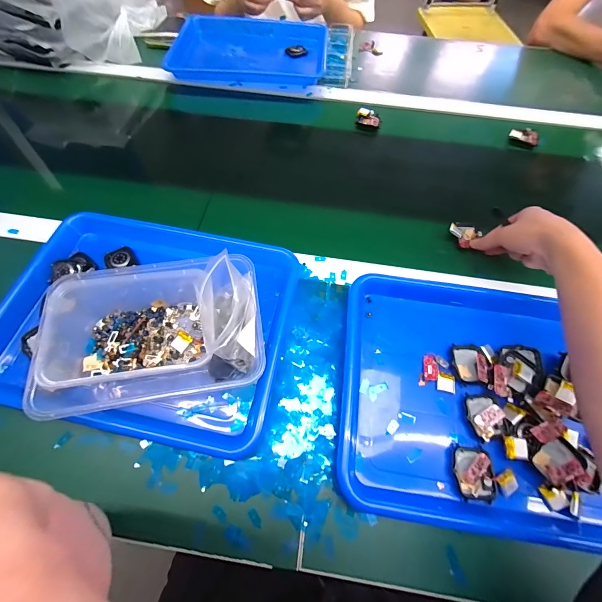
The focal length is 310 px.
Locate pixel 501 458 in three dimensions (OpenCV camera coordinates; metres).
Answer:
(0.199, 0.156, 0.319)

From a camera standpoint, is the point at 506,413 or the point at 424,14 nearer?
the point at 506,413

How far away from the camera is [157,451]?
0.32 meters

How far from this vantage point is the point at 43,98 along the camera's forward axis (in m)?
0.70

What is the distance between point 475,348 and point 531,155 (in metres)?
0.83

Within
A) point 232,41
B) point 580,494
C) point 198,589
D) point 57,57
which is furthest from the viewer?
point 232,41

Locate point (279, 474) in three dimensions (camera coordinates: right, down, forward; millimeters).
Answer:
(-23, 174, 319)

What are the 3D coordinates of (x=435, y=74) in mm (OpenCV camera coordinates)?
(790, -1338, 1763)

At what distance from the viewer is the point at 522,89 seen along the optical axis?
0.81 m

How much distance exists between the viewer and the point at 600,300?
27.9 centimetres

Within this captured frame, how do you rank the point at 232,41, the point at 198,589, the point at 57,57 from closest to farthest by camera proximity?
the point at 198,589
the point at 57,57
the point at 232,41

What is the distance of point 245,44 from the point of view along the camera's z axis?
68.1 centimetres

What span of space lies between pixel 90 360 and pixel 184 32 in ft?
2.32

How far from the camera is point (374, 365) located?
14.23 inches

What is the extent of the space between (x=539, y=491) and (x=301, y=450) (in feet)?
0.78

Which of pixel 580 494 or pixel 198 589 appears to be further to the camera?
pixel 198 589

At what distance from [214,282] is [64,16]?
25.54 inches

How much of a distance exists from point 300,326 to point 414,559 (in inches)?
9.79

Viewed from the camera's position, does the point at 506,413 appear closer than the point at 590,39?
Yes

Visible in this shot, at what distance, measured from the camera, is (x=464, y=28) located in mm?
1735

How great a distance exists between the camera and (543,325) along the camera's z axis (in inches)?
14.96

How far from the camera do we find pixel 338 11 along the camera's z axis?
748 mm

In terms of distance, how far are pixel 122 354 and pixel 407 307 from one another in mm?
347
